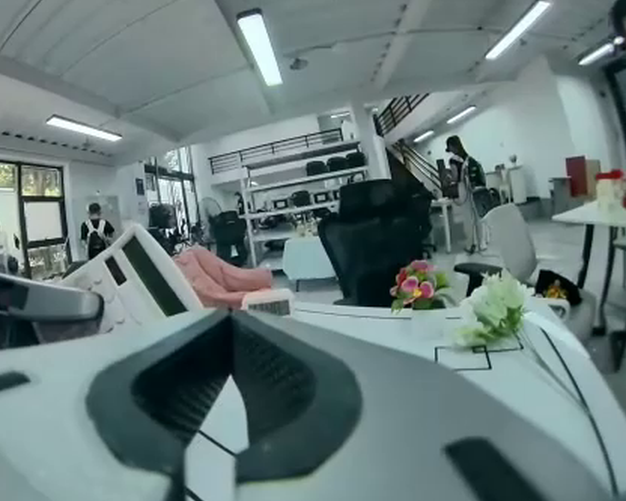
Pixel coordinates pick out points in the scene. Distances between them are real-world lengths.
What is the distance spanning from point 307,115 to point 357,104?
0.87 meters

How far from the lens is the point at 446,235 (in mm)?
3359

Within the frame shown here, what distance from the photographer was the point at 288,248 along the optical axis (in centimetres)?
274.1

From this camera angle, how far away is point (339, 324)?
58.5cm

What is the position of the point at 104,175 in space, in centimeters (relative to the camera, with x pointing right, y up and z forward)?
(-393.6, 132.3, 297.0)

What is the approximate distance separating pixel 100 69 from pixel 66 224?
305.3cm

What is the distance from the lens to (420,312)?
45.0 centimetres

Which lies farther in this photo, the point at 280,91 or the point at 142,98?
the point at 280,91

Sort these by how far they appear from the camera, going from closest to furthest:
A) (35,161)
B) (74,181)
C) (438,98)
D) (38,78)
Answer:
(38,78) → (35,161) → (74,181) → (438,98)

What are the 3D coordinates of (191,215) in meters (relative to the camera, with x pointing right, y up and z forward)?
(-2.217, 0.592, 3.762)

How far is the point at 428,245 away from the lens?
3517mm

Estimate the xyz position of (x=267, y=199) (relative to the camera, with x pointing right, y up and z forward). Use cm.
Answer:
(-69.9, 79.4, 346.4)

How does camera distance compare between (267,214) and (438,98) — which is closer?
(267,214)

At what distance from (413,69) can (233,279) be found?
3.97 meters

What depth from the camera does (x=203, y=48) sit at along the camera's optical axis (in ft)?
4.97

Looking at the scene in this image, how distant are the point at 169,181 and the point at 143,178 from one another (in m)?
0.61

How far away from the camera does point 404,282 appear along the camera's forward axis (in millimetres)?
454

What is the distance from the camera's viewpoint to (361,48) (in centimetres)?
231.8

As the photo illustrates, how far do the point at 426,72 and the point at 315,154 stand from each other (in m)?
2.41

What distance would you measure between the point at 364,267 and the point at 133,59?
2727 millimetres

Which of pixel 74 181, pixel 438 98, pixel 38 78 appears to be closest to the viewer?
pixel 38 78

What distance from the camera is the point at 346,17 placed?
168.3 centimetres
